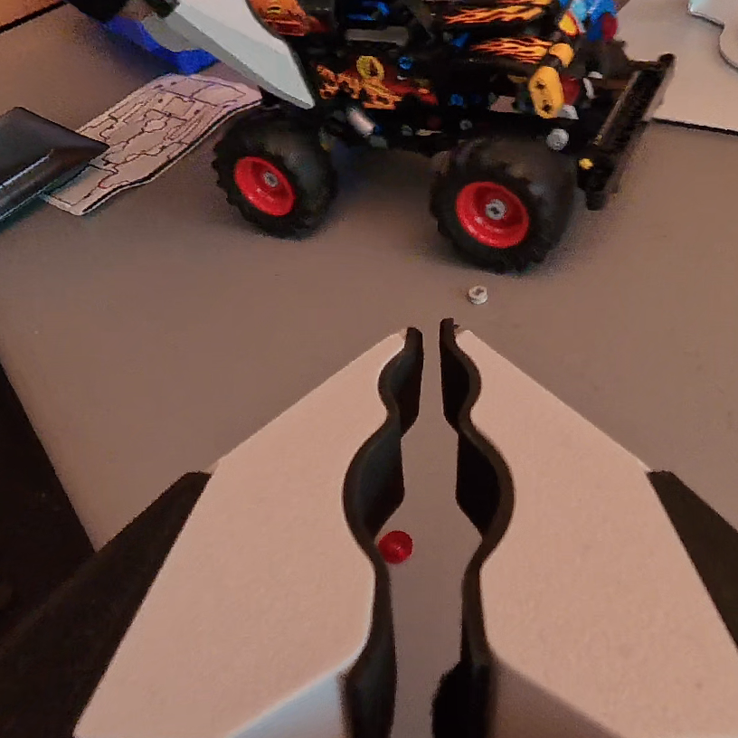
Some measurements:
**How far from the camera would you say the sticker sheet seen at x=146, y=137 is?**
approx. 47.6 cm

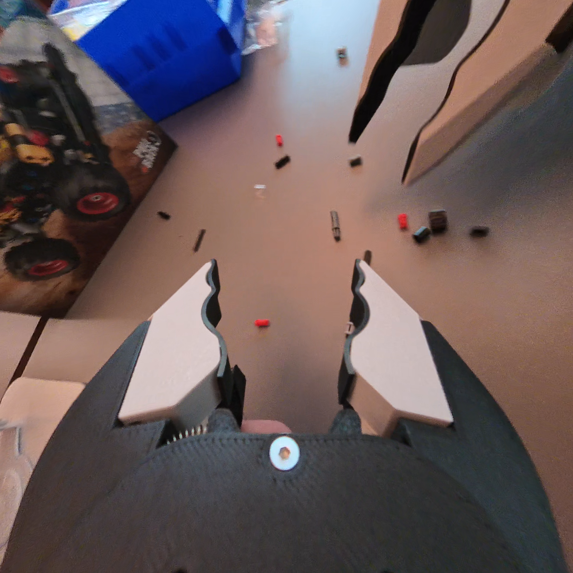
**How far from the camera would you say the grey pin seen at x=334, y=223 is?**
approx. 18.6 cm

